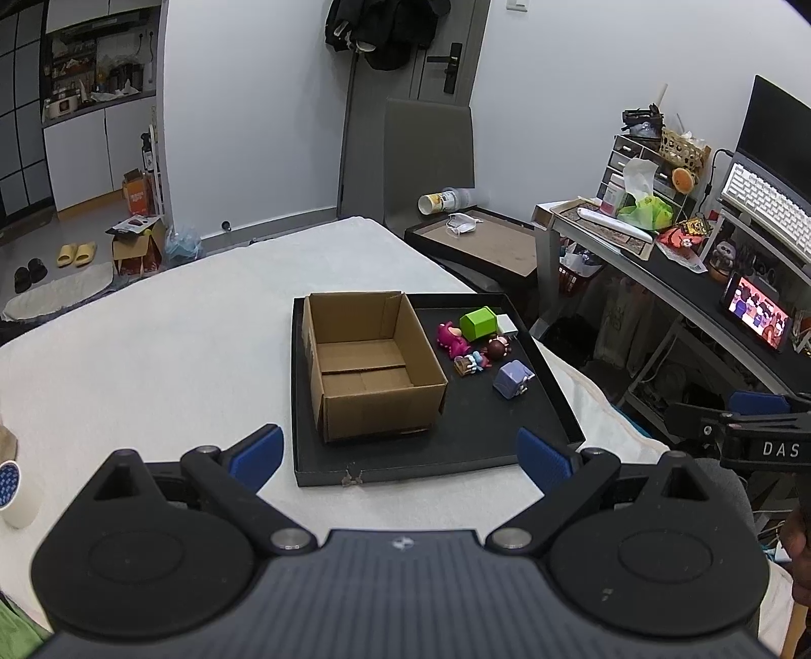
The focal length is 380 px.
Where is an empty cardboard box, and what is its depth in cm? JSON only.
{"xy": [373, 372], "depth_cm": 57.6}
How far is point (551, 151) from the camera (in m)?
1.012
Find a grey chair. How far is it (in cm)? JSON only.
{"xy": [429, 158], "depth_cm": 111.4}
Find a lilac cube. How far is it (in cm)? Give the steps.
Location: (513, 378)
Opposite edges: (500, 394), (524, 365)
Apparent size = √((524 - 500)² + (394 - 365)²) = 38 px
True size ≈ 6.1 cm
Depth = focal length · true size / apparent size = 380 · 6.1 / 38 = 61.0 cm
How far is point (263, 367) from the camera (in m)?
0.567
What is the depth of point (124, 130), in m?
1.761
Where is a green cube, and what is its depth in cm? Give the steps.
Location: (478, 322)
Opposite edges: (461, 330), (496, 318)
Apparent size = √((496 - 461)² + (330 - 318)²) = 37 px
True size ≈ 6.6 cm
Depth = focal length · true size / apparent size = 380 · 6.6 / 37 = 67.8 cm
